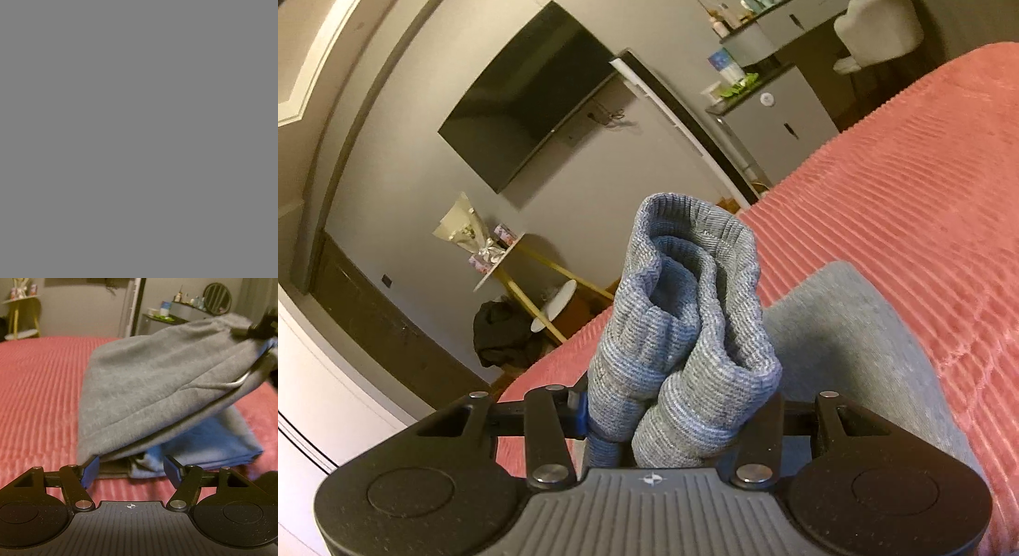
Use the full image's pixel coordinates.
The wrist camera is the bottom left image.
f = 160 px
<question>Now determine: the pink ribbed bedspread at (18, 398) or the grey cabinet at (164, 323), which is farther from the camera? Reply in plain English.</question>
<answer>It's the grey cabinet.</answer>
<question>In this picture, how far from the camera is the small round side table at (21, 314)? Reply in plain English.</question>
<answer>That's 122.4 centimeters.</answer>
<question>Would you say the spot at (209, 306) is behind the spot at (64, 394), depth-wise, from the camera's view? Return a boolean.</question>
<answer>True</answer>
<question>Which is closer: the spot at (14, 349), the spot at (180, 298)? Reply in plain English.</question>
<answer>The nearer one is the spot at (14, 349).</answer>
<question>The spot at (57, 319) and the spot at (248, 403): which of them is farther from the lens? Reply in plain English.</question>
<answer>The spot at (57, 319), by depth.</answer>
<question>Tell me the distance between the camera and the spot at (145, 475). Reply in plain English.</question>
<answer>Roughly 18.1 centimeters from the viewpoint.</answer>
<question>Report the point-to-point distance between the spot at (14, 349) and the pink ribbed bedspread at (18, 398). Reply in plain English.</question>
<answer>Roughly 34.0 centimeters in a straight line.</answer>
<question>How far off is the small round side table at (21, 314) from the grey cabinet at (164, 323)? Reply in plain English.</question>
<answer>166.1 centimeters or so.</answer>
